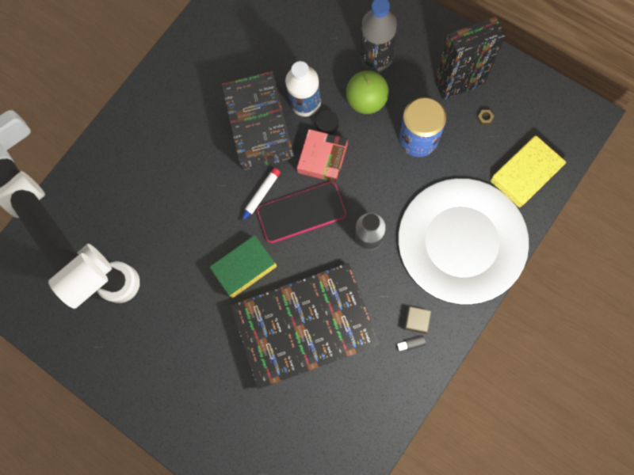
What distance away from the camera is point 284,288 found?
43.41 inches

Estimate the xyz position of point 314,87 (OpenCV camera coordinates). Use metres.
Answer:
(-0.005, -0.271, 1.121)

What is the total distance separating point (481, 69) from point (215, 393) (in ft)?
2.482

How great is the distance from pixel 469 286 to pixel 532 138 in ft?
0.983

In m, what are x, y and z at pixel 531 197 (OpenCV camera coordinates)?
(0.398, -0.074, 1.150)

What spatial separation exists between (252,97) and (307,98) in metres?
0.105

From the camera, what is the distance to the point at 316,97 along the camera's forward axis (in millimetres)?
1160

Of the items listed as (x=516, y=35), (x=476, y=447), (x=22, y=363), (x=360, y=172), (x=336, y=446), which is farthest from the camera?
(x=22, y=363)

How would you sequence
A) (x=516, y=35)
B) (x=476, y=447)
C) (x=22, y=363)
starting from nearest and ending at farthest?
(x=516, y=35), (x=476, y=447), (x=22, y=363)

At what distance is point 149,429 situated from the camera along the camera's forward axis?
109.3cm

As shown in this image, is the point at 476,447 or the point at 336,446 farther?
the point at 476,447

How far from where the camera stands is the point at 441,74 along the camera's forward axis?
1.153 meters

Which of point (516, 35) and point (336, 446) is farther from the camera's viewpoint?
point (516, 35)

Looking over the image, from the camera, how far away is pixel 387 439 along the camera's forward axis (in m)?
1.067

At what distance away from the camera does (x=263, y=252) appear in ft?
3.671

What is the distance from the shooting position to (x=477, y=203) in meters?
1.145

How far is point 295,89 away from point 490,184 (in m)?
0.401

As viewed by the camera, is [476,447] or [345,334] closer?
[345,334]

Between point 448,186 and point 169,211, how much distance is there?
20.73 inches

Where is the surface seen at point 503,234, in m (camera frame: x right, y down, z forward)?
(0.340, -0.005, 1.130)

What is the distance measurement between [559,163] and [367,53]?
1.338 feet

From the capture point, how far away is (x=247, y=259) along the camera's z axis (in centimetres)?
111.8

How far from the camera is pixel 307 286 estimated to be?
1101 mm
